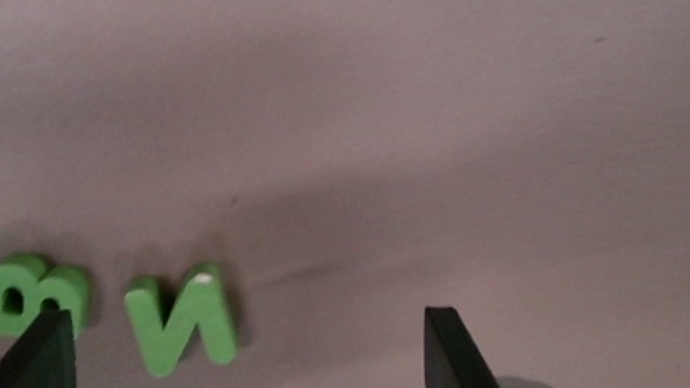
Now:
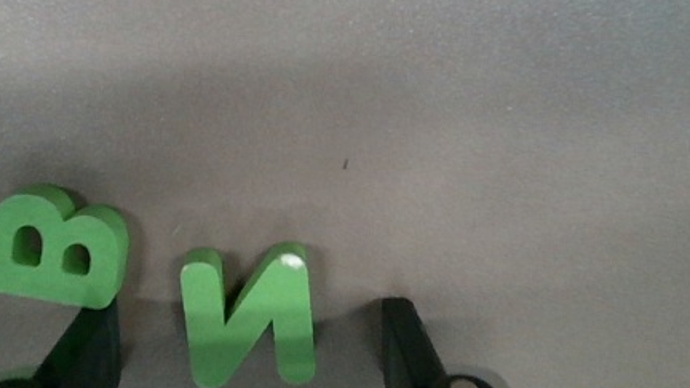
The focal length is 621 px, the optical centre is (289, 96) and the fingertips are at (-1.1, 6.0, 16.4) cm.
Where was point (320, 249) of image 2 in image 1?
[228, 263]
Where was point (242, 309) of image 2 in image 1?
[174, 317]
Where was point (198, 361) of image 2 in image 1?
[149, 359]
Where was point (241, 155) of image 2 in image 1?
[157, 206]
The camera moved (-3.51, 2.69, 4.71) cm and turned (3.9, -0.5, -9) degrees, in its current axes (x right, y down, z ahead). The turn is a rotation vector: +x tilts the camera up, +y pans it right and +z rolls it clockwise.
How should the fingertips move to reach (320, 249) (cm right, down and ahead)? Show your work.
Match in image 1: (228, 263)
Lens distortion: small
Without the rotation = (228, 263) rotated by (-3.9, 0.5, 9) degrees = (203, 297)
Disparity in x = 203 - 320 = -117 px
Pixels from centre = 203 - 289 = -86 px
Depth = (focal length × move right - pixels from centre × move ahead) / disparity = (621 × (-3.51) - (-86) × 4.71) / (-117) = (-2179.71 - (-405.06)) / (-117) = -1774.65 / (-117) = 15.2 cm
Right of the camera = (x - centre x) × depth / focal length = (320 - 289) × 15.2 / 621 = 0.8 cm
Down from the camera = (y - centre y) × depth / focal length = (249 - 96) × 15.2 / 621 = 3.7 cm
Offset = (right, down, depth) - fingertips = (0.8, 3.7, 15.2) - (-1.1, 6.0, 16.4) = (1.9, -2.3, -1.2) cm
If I closed now, would that point be between the fingertips? no
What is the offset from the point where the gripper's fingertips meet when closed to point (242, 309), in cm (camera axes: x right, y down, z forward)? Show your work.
Match in image 1: (174, 317)
Lens distortion: small
Without the rotation = (174, 317) rotated by (-3.9, 0.5, 9) degrees = (139, 344)
Disparity in x = 139 - 242 = -103 px
Pixels from centre = 139 - 289 = -150 px
Depth = (focal length × move right - pixels from centre × move ahead) / disparity = (621 × (-3.51) - (-150) × 4.71) / (-103) = (-2179.71 - (-706.5)) / (-103) = -1473.21 / (-103) = 14.3 cm
Right of the camera = (x - centre x) × depth / focal length = (242 - 289) × 14.3 / 621 = -1.1 cm
Down from the camera = (y - centre y) × depth / focal length = (309 - 96) × 14.3 / 621 = 4.9 cm
Offset = (right, down, depth) - fingertips = (-1.1, 4.9, 14.3) - (-1.1, 6.0, 16.4) = (0.0, -1.1, -2.1) cm
If I closed now, would that point be between the fingertips? maybe
